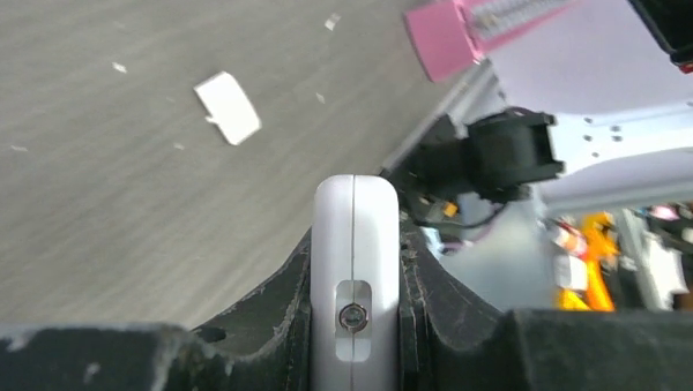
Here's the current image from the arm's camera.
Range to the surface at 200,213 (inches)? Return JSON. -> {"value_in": 13.9}
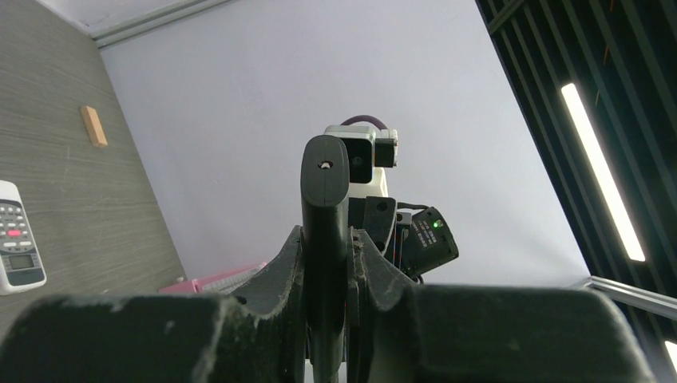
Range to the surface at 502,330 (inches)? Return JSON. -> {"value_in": 1.3}
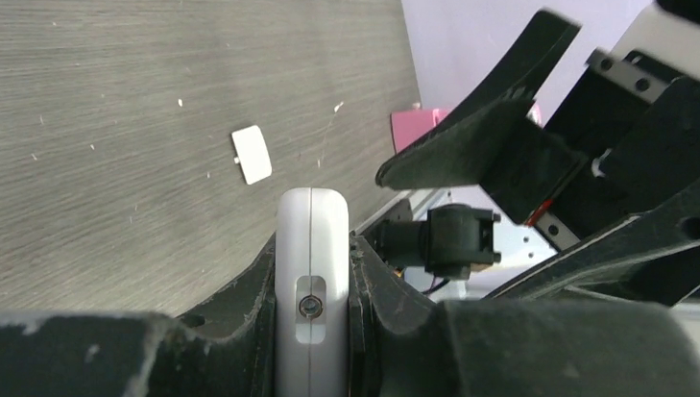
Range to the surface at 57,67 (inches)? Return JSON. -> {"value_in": 9.6}
